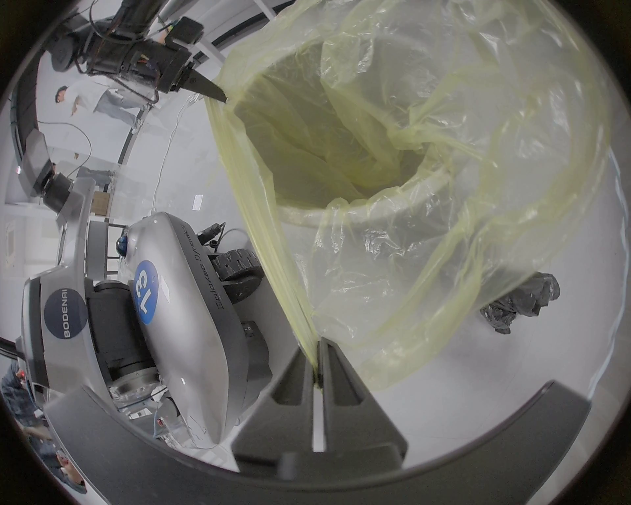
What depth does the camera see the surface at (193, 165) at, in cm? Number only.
57.5
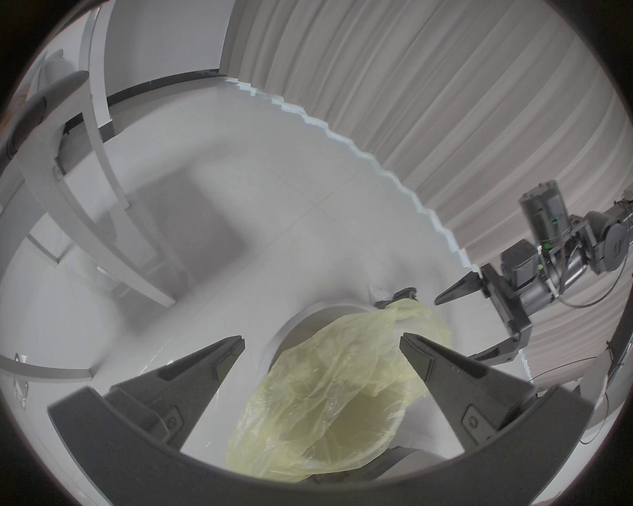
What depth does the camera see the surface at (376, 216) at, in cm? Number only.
76.3
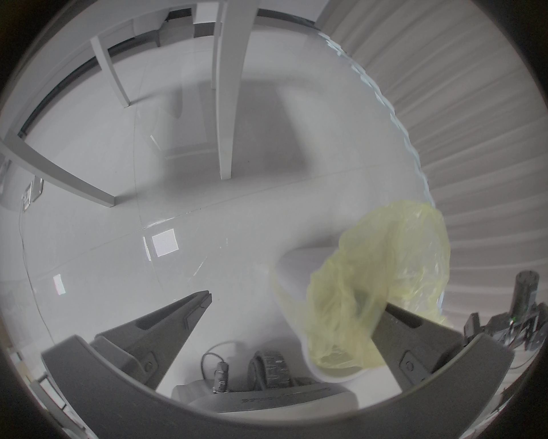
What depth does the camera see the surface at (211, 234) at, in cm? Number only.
34.2
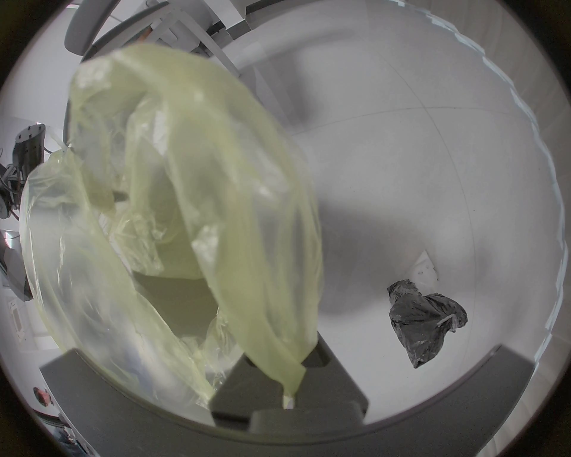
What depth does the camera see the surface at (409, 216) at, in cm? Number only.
24.6
